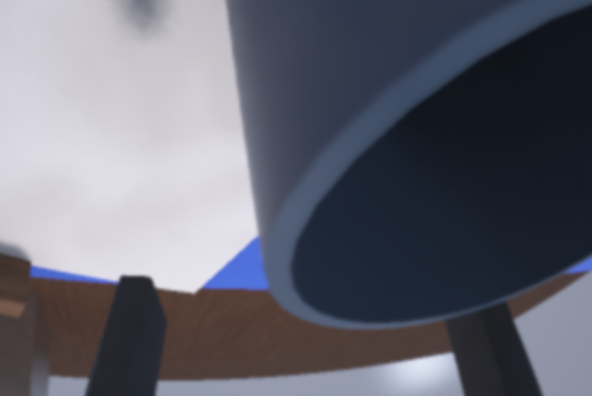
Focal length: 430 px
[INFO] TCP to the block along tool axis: 2 inches
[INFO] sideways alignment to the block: left by 6 inches
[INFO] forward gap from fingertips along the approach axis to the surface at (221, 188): 3 inches
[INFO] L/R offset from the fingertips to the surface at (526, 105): right by 2 inches
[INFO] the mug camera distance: 1 inch
